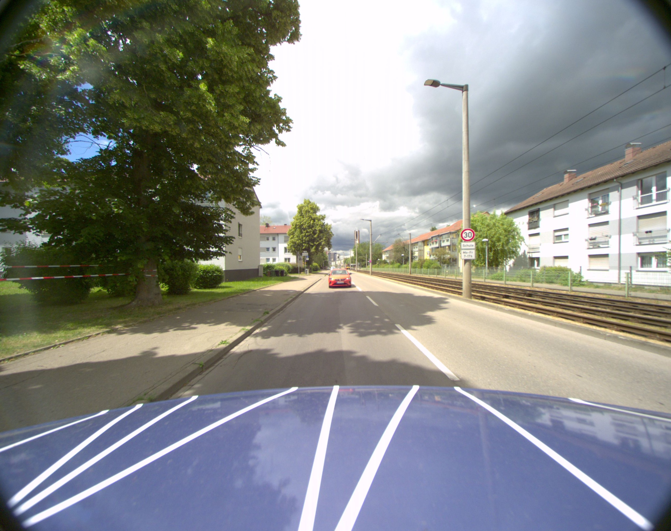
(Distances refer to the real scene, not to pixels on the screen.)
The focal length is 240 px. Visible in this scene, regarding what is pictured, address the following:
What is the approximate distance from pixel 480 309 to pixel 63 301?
15312mm

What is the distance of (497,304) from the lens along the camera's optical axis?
1009cm

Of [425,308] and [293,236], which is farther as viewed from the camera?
[293,236]

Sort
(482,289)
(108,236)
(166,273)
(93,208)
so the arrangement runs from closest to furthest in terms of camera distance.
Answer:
(108,236) < (93,208) < (166,273) < (482,289)

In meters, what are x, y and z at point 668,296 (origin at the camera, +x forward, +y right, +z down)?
(10.94, 15.41, 1.33)

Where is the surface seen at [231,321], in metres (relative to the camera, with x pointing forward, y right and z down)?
(7.13, -3.20, 1.62)

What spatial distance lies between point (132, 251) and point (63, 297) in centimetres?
458

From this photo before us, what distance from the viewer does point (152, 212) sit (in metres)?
6.88

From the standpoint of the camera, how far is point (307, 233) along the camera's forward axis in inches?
1972

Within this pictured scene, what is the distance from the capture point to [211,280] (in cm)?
1562

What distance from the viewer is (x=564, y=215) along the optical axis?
23602mm

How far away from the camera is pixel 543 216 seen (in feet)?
85.8

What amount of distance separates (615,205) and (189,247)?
99.4 ft

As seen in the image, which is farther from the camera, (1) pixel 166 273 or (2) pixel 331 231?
(2) pixel 331 231

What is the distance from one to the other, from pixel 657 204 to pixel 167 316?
30216mm

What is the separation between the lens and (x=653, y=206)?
16.9 m

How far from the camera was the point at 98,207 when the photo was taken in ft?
19.6

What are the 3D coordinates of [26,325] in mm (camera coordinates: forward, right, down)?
(6256, -8234, 1516)

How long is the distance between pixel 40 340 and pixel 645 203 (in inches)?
1252

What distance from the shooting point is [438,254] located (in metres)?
46.0

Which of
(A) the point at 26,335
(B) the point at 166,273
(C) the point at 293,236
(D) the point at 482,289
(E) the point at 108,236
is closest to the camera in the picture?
(A) the point at 26,335

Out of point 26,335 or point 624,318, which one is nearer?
point 26,335

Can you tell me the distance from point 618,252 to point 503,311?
19.8 meters
